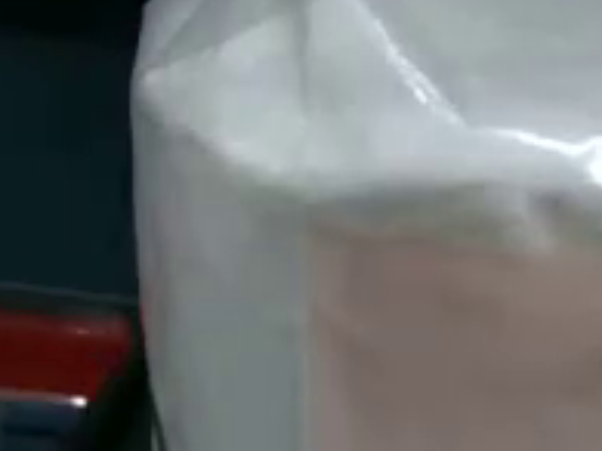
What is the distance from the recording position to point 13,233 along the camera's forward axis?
429 millimetres

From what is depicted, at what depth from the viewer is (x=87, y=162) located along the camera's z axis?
18.07 inches

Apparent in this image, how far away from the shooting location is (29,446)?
2.523 feet

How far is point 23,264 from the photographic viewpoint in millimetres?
420

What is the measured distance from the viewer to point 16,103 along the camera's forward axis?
0.48 m

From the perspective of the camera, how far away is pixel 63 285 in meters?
0.41
